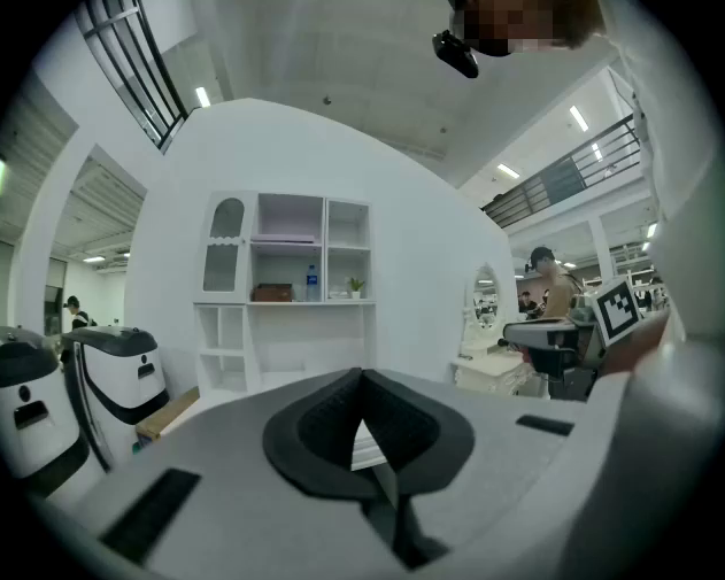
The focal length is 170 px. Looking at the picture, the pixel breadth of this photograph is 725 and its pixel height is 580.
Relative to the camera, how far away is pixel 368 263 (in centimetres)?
105.8

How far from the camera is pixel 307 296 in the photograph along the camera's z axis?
1.024 m

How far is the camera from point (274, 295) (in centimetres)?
87.7

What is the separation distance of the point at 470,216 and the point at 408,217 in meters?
0.853

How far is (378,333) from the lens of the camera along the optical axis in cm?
97.3

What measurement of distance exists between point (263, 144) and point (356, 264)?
1.432 meters

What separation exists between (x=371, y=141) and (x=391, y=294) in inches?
62.61

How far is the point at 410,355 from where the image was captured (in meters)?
1.253

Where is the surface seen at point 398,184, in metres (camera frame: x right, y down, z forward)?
(0.329, -0.976, 1.430)

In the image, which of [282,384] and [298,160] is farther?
[298,160]

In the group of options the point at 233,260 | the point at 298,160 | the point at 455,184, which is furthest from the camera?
the point at 455,184

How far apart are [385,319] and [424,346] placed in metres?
0.405

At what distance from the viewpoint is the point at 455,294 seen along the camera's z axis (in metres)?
1.433

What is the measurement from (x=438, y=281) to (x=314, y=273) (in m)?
1.003

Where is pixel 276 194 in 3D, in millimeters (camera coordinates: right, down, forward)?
(-511, -565, 885)

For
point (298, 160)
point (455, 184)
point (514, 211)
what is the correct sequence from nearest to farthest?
point (298, 160)
point (514, 211)
point (455, 184)

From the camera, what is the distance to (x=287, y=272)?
1.086 meters

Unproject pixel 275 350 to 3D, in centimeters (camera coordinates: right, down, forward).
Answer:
(-56.8, 40.0, 102.9)

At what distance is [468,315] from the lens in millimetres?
1406

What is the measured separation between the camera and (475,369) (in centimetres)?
108.3

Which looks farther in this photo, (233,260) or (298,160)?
(298,160)

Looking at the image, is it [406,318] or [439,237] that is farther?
[439,237]

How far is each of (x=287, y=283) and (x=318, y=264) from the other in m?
0.238
